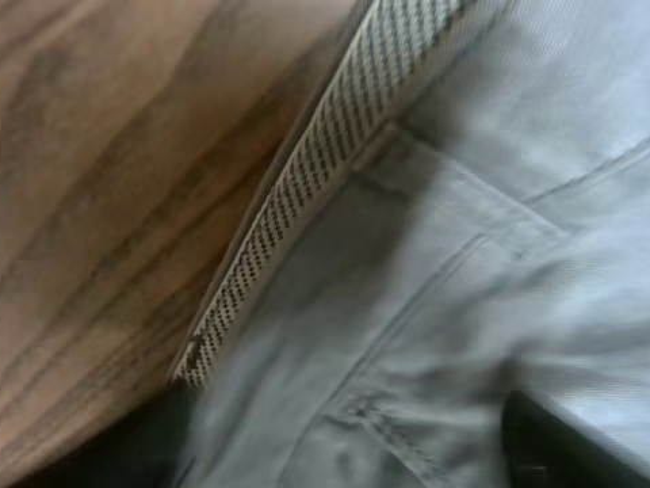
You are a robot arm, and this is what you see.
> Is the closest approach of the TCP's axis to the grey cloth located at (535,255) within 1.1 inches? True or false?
false
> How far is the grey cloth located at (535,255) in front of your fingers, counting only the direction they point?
25 millimeters
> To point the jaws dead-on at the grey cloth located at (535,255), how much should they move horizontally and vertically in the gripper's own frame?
right 47 millimeters; up 23 millimeters
